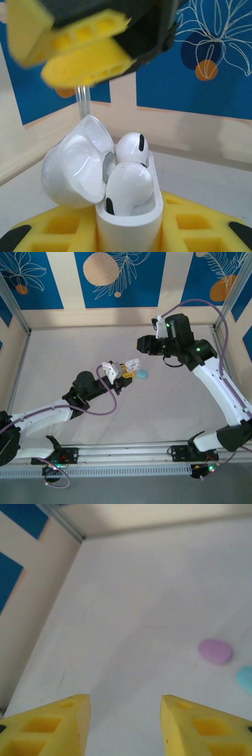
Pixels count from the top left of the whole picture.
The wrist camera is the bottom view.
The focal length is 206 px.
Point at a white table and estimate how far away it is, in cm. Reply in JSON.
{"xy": [129, 609], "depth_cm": 55.8}
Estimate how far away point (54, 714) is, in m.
0.070
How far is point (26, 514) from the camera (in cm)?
67.9
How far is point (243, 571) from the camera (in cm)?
43.0
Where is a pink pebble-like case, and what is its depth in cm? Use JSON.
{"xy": [214, 650], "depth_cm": 38.1}
